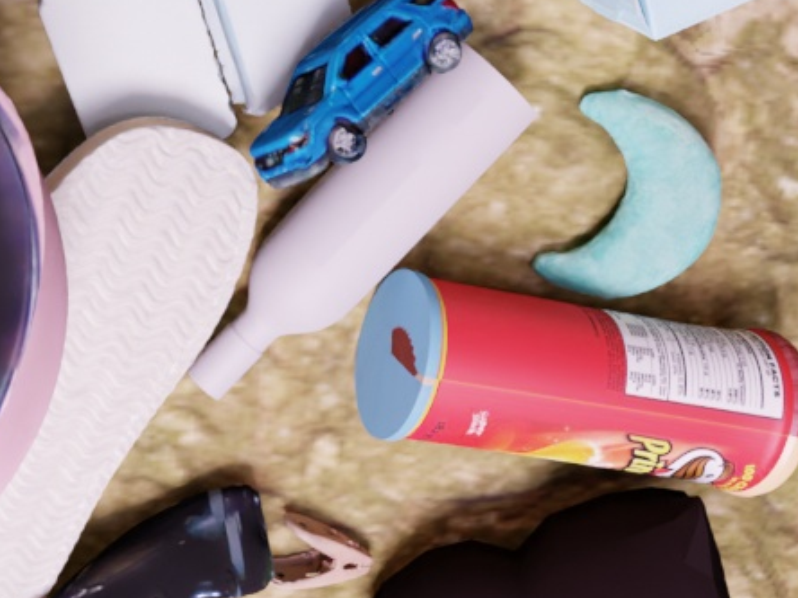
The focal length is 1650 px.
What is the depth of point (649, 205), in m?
0.800
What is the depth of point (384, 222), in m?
0.731
